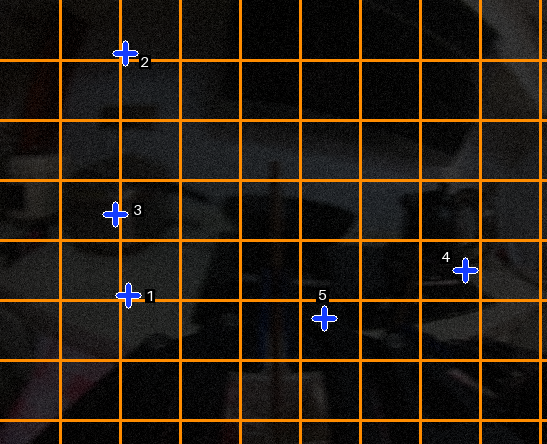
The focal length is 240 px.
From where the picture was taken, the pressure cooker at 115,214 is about 43cm away.
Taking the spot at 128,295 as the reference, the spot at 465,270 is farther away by 32cm.
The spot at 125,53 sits 62cm from the camera.
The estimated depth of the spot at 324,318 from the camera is 8cm.
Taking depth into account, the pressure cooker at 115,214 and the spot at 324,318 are 51cm apart.
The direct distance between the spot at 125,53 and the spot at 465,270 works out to 156cm.
